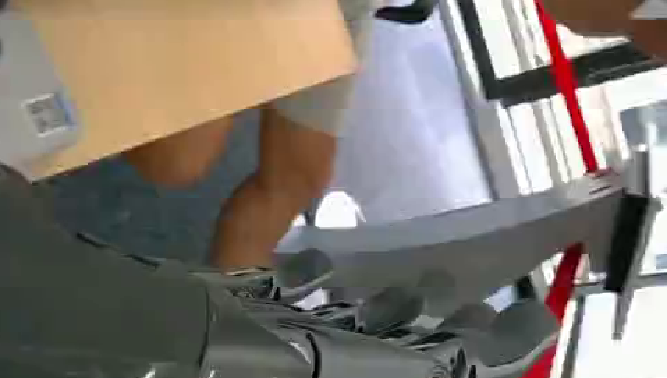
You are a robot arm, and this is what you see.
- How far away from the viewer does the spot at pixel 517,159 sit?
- 372.7 cm.
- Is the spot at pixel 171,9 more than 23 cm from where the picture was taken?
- Yes.
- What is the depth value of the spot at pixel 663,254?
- 357.0 cm.
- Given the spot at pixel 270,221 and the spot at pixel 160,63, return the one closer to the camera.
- The spot at pixel 160,63.
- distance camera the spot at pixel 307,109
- 102.1 cm.
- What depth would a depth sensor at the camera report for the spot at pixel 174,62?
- 51.4 cm.
